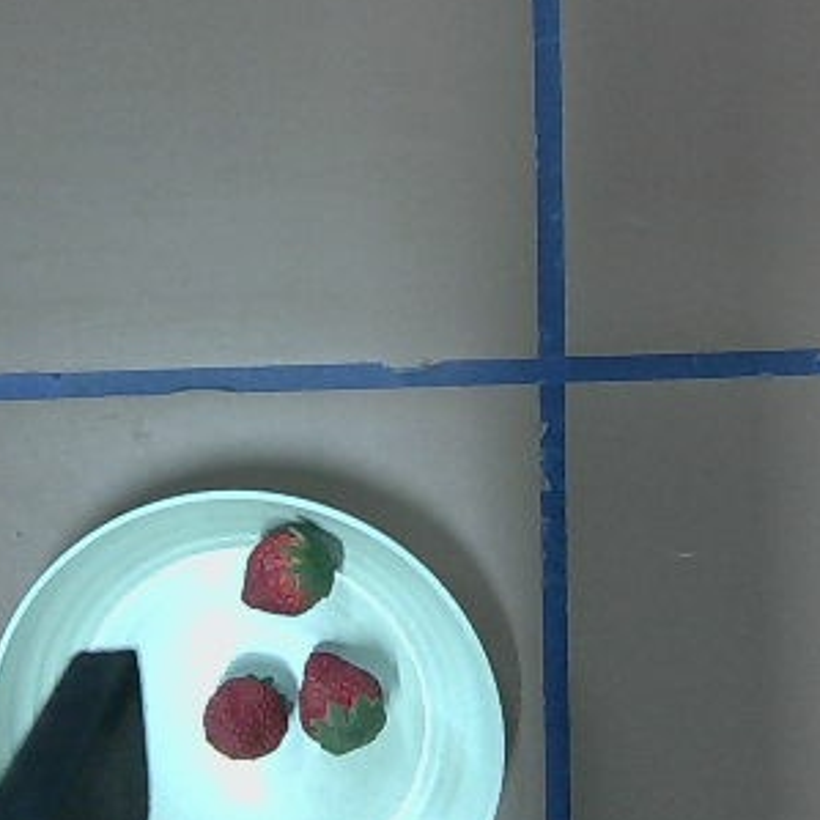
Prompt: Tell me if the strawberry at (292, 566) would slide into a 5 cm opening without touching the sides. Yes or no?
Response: Yes.

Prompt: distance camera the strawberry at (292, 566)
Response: 46.2 cm.

